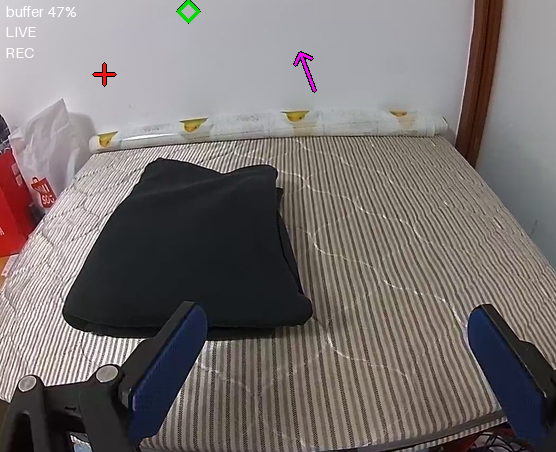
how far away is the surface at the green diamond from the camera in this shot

around 61.7 centimeters

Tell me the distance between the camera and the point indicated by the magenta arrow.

around 69.4 centimeters

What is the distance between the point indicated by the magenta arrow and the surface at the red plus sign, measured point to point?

around 50.8 centimeters

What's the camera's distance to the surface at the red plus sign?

around 69.5 centimeters

